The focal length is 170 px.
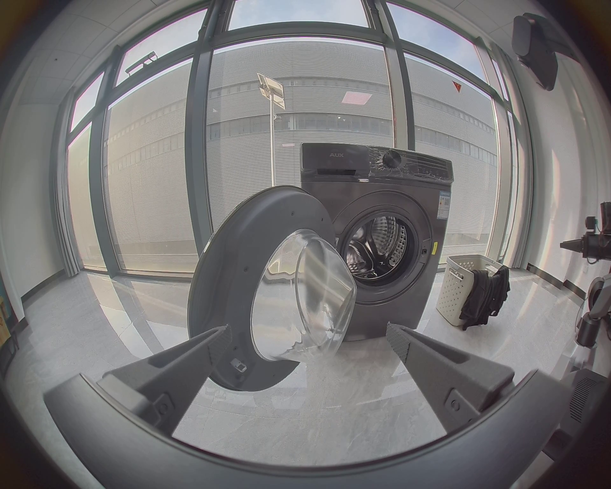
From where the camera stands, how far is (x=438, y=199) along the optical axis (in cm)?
50.4

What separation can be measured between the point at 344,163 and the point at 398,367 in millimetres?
826

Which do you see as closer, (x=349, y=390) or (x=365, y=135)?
(x=349, y=390)

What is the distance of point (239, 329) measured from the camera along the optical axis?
21.1 cm

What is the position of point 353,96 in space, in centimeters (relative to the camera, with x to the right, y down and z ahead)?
(34.5, -105.9, 90.6)

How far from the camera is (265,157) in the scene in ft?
3.456

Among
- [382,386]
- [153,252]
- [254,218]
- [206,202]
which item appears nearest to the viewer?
[254,218]

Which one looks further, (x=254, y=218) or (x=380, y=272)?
(x=380, y=272)

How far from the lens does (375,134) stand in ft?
3.281

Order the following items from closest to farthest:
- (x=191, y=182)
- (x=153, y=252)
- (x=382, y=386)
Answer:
(x=382, y=386), (x=191, y=182), (x=153, y=252)

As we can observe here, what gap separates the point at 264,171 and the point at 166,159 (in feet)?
2.751

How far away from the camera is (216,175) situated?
3.539 ft

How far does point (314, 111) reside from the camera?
94.9 centimetres

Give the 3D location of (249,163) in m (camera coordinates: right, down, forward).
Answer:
(-0.390, -0.574, 1.062)

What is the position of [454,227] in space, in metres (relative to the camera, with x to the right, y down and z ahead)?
(1.428, -0.164, 1.236)

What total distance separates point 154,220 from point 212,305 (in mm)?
1570

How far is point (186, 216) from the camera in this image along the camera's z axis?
3.758ft

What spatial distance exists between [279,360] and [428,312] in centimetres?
99.9

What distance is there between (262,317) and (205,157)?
4.197ft

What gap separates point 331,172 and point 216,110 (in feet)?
3.759

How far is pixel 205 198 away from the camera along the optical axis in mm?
1086

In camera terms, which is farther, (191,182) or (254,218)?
(191,182)

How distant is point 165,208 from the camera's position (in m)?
1.115
